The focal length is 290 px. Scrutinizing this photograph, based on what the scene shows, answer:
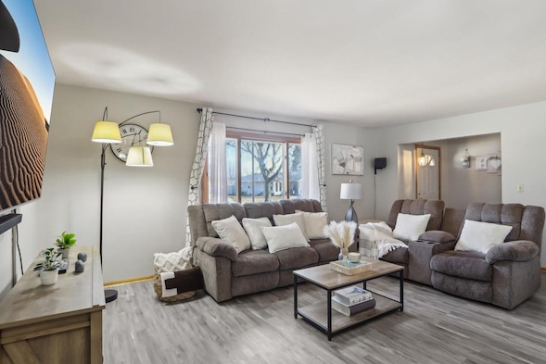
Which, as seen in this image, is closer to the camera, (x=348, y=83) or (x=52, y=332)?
(x=52, y=332)

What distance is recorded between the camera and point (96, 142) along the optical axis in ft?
11.1

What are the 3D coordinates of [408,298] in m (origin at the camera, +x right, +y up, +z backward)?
(1.48, -1.28, -3.17)

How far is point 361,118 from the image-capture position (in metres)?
5.31

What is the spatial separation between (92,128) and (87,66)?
94 cm

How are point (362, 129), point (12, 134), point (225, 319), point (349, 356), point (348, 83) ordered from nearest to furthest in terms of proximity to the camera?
point (12, 134), point (349, 356), point (225, 319), point (348, 83), point (362, 129)

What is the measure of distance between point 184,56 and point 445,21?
83.6 inches

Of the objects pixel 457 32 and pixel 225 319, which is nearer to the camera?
pixel 457 32

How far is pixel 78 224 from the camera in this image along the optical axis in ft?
11.6

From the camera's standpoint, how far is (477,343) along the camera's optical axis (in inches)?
89.3

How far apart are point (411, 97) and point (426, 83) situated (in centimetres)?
57

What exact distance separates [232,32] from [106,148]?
2.36 metres

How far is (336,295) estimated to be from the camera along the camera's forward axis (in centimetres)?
279

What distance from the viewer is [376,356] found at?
2.12 metres

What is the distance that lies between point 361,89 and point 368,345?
2812 mm

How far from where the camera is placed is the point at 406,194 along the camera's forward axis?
6134mm

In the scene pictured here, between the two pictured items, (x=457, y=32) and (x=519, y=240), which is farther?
(x=519, y=240)

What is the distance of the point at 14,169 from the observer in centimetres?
120

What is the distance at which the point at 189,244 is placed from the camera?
404 cm

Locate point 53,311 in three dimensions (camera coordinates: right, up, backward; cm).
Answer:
(-92, -55, -124)

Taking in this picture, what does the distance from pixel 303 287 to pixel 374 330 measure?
3.81ft

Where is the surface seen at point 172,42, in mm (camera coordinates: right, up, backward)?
(-821, 1150, -2415)

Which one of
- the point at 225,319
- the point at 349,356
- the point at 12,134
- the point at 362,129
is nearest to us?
the point at 12,134
